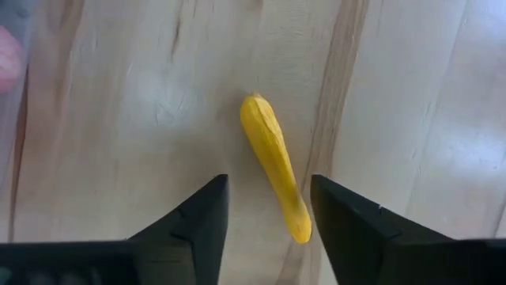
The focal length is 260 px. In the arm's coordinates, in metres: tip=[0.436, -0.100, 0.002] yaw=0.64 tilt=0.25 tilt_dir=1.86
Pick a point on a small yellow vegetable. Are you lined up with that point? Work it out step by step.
Small yellow vegetable: at (274, 165)
Spot straight below the gripper: (277, 185)
Offset right in the image ≈ -0.001 m
Offset up in the image ≈ 0.008 m
Image right, in the arm's axes = (cos(yaw), sin(yaw)) = (cos(0.64), sin(0.64)) = (0.802, 0.597)
Image up, in the arm's axes = (-sin(yaw), cos(yaw)) = (-0.597, 0.802)
Move = offset right · image right + offset up · image up = -0.001 · (0.802, 0.597) + 0.008 · (-0.597, 0.802) = (-0.006, 0.006) m
Goal = tip + move = (0.436, -0.100) + (-0.006, 0.006) = (0.430, -0.094) m
Length of the move = √((-0.006)² + 0.006²) = 0.008 m
Lined up (within 0.02 m)? 0.008 < 0.02, so yes
